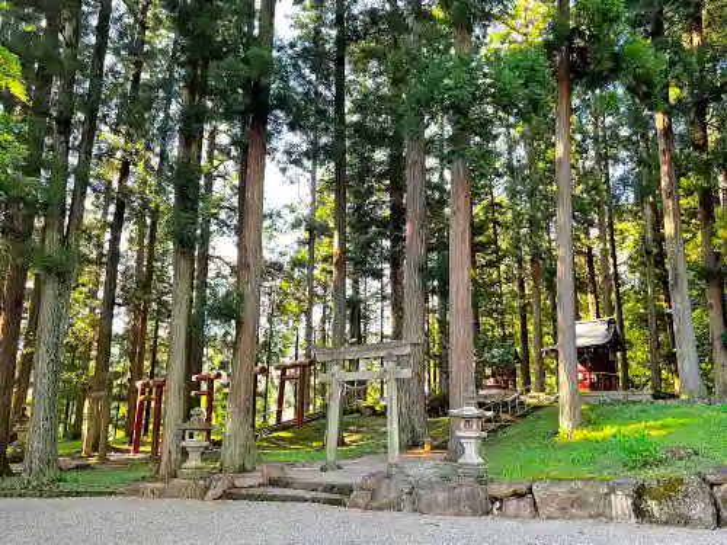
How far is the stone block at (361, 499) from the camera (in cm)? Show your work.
Edge pixels: (347, 499), (371, 499)
Physical size ≈ 31.8 cm
Size in the image = 371 − 347 = 24 px
Focal length ≈ 550 px
Depth = focal length × physical size ÷ size in the image = 550 × 31.8 ÷ 24 = 728.8 cm
